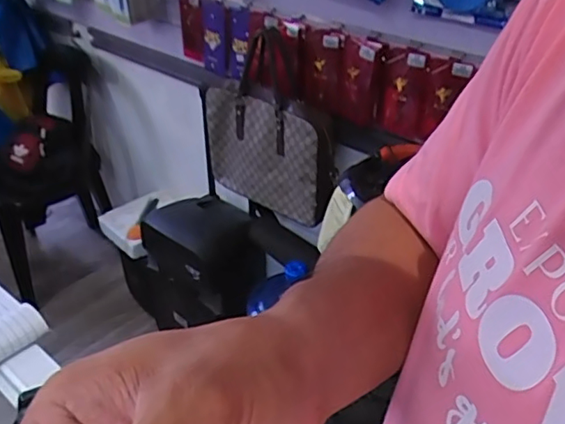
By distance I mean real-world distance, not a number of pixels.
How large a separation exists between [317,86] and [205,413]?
1.076m

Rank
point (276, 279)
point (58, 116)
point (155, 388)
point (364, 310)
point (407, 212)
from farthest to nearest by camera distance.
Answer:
point (58, 116), point (276, 279), point (407, 212), point (364, 310), point (155, 388)

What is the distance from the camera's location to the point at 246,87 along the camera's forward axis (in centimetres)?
125.8

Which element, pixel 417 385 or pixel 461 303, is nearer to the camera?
pixel 461 303

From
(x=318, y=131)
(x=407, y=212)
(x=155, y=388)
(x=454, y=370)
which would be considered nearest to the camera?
(x=155, y=388)

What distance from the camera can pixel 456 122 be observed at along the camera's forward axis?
33.8 cm

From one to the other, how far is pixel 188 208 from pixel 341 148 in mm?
587

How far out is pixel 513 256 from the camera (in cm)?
23.4

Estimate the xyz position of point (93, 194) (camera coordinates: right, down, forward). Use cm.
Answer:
(-69.7, -6.6, 204.6)

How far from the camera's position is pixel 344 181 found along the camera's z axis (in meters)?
0.960

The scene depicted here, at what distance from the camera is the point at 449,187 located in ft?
1.095

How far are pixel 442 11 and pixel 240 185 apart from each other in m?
0.651

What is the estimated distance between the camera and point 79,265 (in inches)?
80.83

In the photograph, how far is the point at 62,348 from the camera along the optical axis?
1.759 meters

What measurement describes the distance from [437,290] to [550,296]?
90 millimetres

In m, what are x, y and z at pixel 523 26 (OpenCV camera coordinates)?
(0.122, -0.094, 0.281)

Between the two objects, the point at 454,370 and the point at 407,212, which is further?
the point at 407,212

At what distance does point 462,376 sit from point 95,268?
6.580ft

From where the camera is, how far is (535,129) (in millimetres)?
247

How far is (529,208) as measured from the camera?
0.236 metres

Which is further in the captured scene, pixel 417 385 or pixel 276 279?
pixel 276 279

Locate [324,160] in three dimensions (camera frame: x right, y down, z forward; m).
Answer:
(0.092, -0.110, 1.195)

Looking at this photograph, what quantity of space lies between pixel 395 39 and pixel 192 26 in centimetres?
69.0
